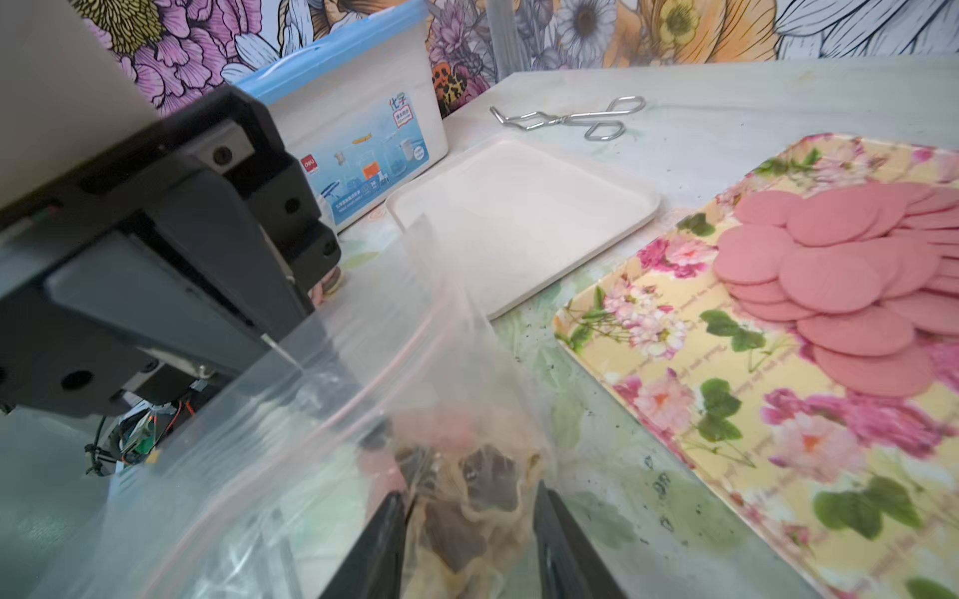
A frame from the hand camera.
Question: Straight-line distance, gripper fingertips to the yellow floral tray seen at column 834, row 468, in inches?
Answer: Approx. 7.2 inches.

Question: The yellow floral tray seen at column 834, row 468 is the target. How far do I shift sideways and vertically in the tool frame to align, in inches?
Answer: Right 6.7 inches; down 1.7 inches.

